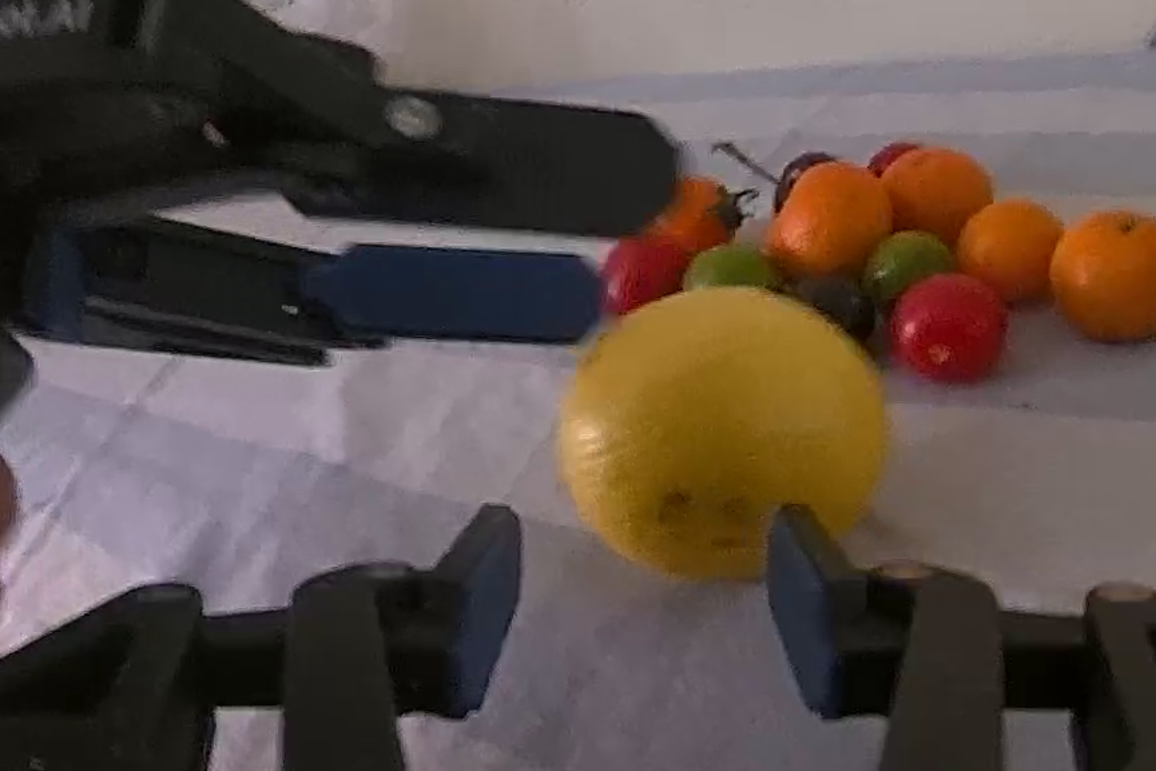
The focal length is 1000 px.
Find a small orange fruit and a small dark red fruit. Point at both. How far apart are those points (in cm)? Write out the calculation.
Small orange fruit: pixel (1117, 275), depth ~ 24.1 cm
Small dark red fruit: pixel (946, 324), depth ~ 24.7 cm
Difference in the image plane ~ 4.9 cm
Depth difference = 24.7 - 24.1 = 0.6 cm
Total distance = sqrt(difference in the image plane**2 + depth difference**2) = sqrt(4.9**2 + 0.6**2) = 4.9 cm
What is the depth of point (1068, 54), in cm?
45.2
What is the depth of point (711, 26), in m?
0.583
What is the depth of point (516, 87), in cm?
66.1
